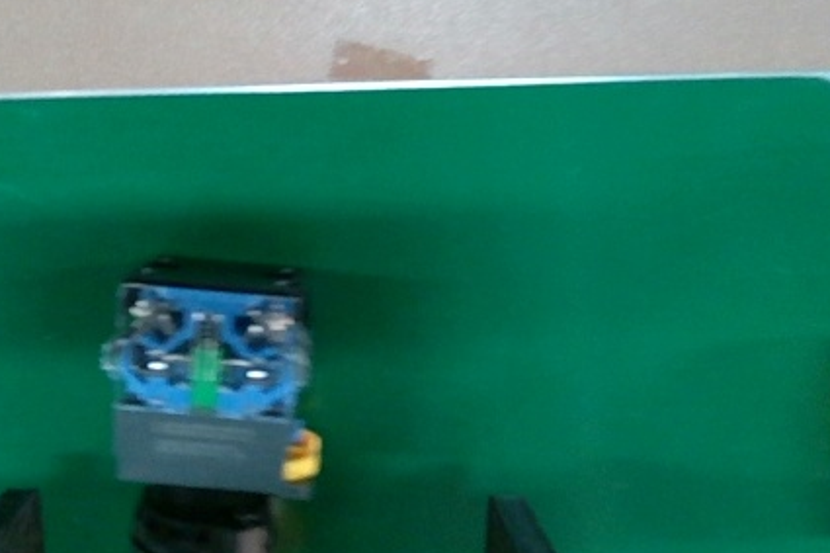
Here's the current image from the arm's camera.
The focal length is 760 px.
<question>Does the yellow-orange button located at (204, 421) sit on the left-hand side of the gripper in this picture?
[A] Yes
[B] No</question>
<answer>[A] Yes</answer>
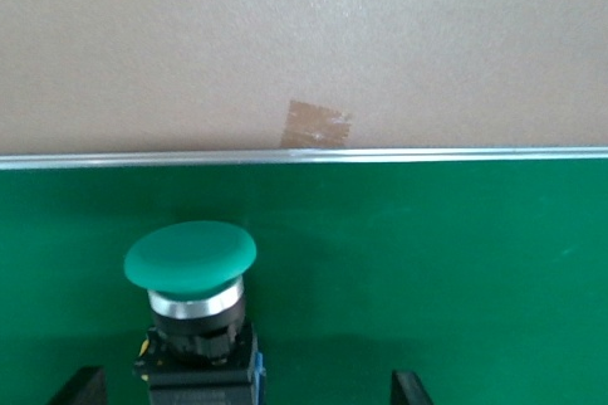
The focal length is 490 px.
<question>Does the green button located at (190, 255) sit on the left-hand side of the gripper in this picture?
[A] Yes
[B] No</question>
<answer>[A] Yes</answer>
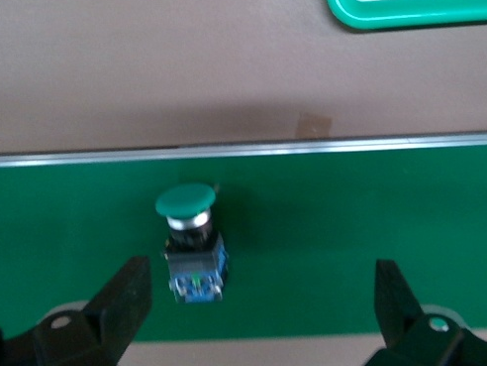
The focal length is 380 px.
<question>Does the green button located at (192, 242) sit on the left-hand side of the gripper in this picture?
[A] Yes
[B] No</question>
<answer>[A] Yes</answer>
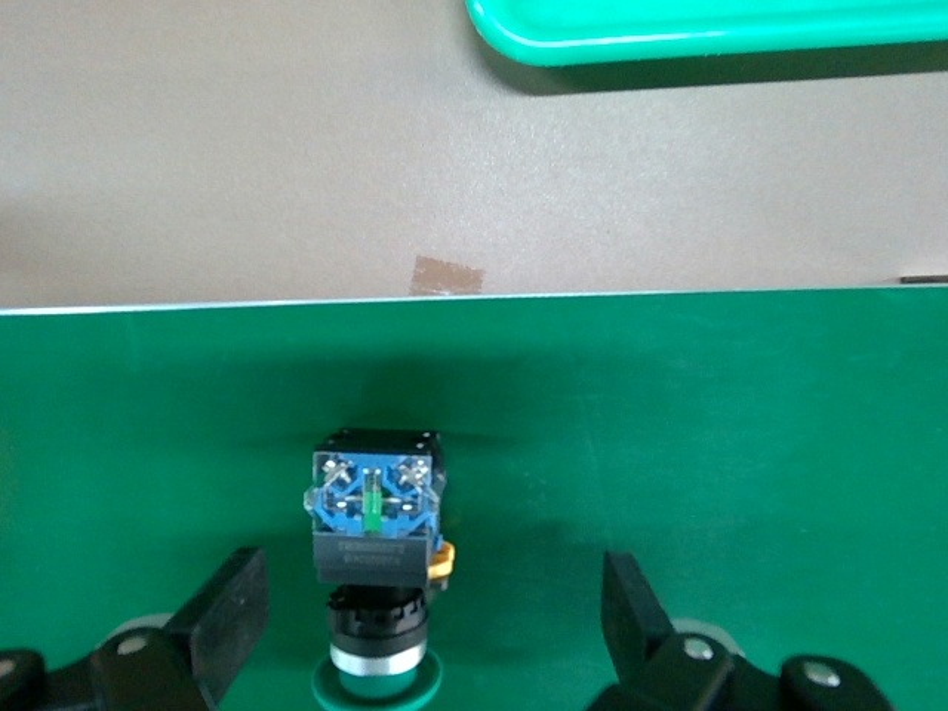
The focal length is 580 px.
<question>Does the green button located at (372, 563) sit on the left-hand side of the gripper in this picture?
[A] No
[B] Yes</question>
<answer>[B] Yes</answer>
